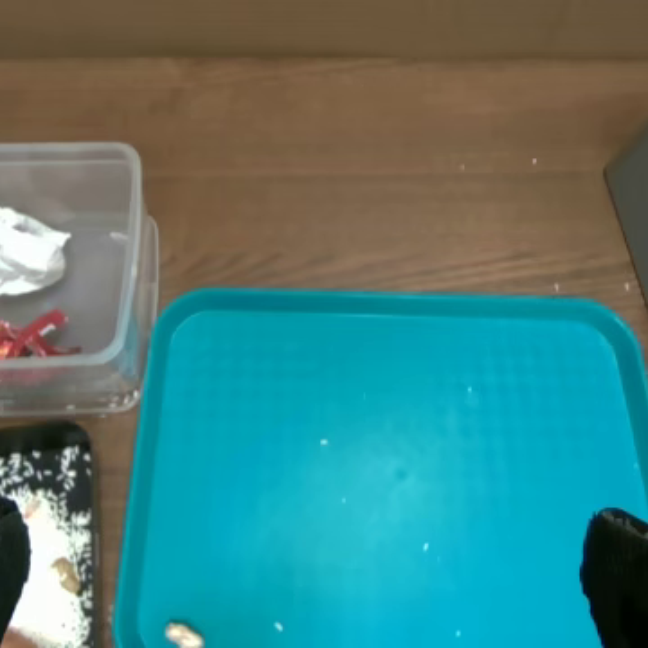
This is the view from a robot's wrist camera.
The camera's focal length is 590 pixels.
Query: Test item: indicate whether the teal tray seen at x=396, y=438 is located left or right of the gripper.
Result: Going by the photo, right.
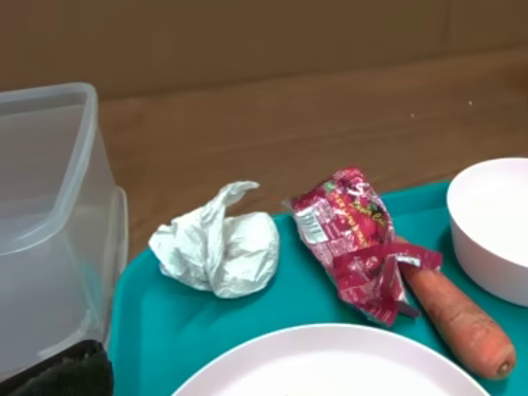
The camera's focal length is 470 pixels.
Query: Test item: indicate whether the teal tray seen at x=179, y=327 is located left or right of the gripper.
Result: Going by the photo, left.
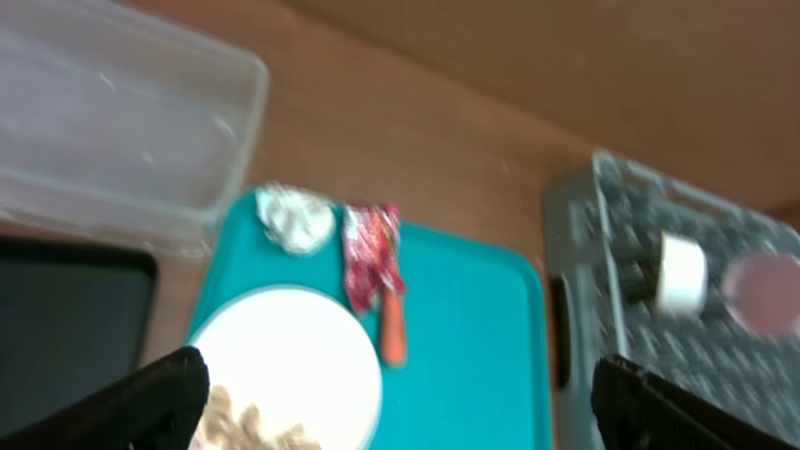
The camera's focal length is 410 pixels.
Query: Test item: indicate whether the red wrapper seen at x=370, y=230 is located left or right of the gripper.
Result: Going by the photo, left.
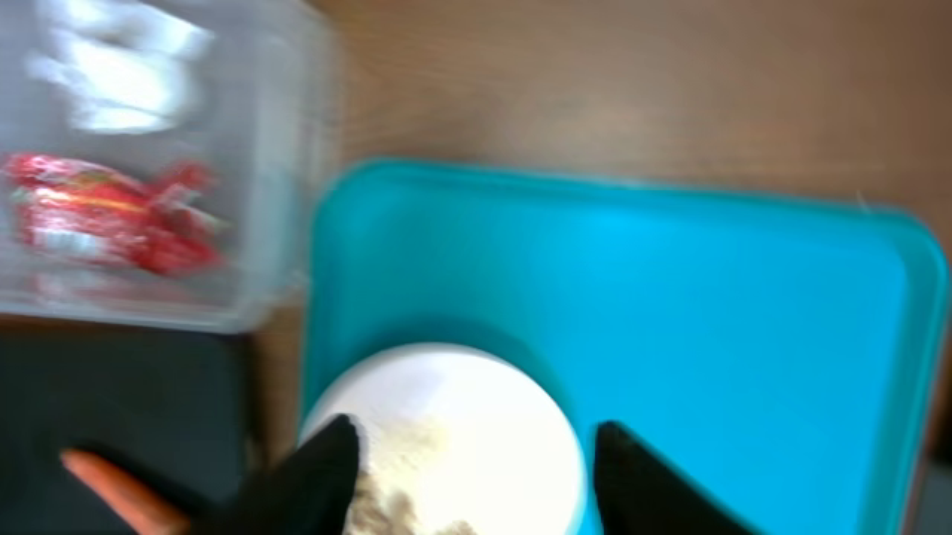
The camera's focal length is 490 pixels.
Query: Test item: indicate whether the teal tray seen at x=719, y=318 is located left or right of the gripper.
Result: Going by the photo, right.
